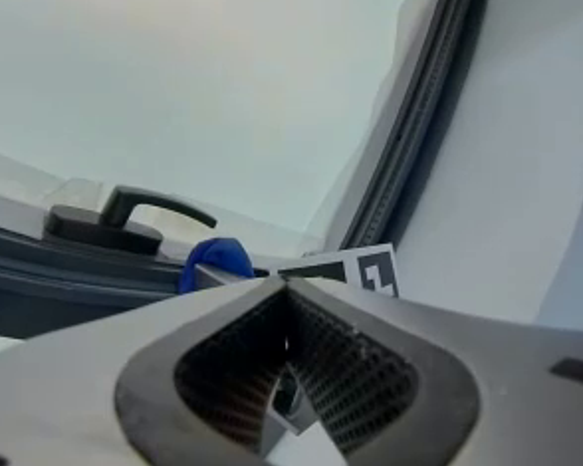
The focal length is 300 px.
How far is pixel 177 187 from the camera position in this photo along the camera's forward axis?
331mm

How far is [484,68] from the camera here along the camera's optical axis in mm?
443

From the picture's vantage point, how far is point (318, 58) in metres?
0.359

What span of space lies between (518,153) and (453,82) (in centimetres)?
17.7

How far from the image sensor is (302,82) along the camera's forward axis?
36.4cm

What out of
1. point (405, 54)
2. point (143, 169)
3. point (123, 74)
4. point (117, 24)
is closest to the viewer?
point (117, 24)

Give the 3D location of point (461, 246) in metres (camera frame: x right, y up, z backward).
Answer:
(0.273, -0.035, -0.470)

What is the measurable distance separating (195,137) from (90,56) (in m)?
0.140

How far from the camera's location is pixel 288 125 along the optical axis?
386mm

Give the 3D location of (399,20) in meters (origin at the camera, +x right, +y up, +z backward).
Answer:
(0.201, 0.361, -0.421)

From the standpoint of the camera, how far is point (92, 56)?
0.205 meters

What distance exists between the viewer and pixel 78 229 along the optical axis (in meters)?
0.246

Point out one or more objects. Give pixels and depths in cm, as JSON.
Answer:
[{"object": "handle", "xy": [125, 215], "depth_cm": 27.7}, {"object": "cloth", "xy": [219, 260], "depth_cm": 31.2}]

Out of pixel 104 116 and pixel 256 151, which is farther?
pixel 256 151

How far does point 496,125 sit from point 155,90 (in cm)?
52.5

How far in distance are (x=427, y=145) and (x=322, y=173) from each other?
203 millimetres

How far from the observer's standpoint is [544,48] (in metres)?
0.372

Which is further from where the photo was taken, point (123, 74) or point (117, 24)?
point (123, 74)
